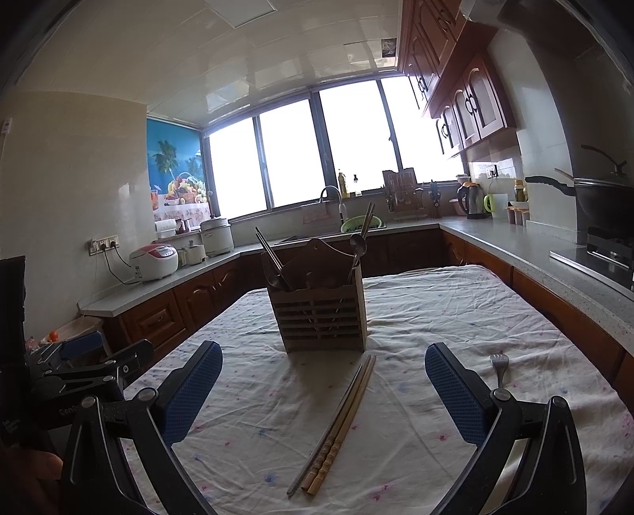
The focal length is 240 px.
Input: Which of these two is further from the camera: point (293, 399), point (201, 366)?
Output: point (293, 399)
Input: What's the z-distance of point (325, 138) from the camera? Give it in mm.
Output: 2088
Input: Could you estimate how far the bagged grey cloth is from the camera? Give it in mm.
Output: not in this picture
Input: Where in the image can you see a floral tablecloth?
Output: (436, 317)
